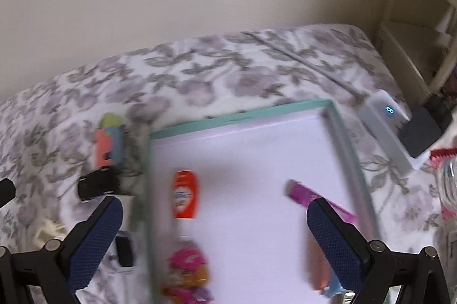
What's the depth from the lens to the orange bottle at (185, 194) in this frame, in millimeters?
approx. 226 mm
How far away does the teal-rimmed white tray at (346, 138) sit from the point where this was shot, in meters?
approx. 0.220 m
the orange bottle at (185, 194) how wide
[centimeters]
approx. 2.5 cm
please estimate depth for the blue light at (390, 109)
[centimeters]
approx. 22.0 cm
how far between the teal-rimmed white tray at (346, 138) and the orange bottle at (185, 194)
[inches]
approx. 7.4 in
